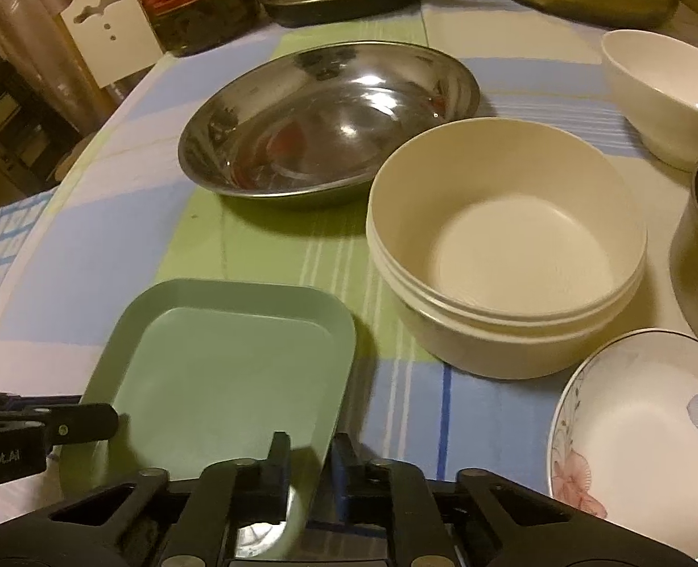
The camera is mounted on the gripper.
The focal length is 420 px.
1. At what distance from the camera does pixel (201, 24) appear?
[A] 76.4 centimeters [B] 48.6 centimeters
[B] 48.6 centimeters
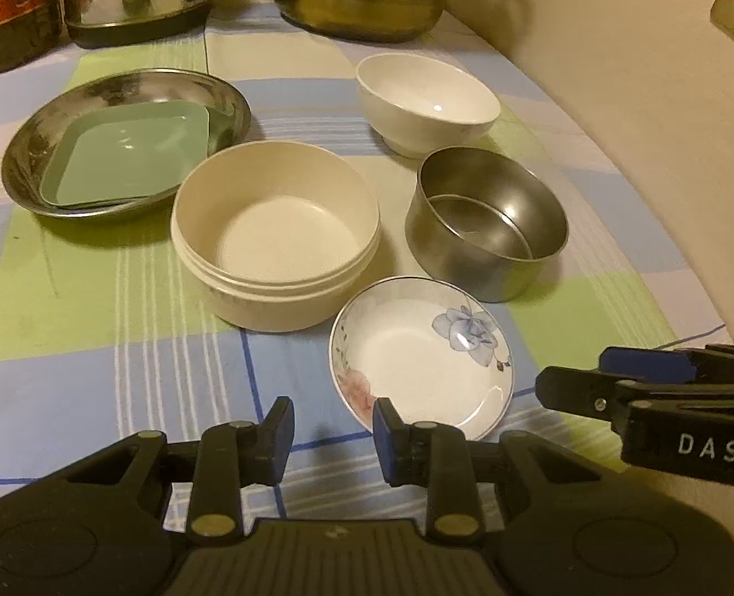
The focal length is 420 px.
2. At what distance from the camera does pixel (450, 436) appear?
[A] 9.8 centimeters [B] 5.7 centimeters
[A] 9.8 centimeters
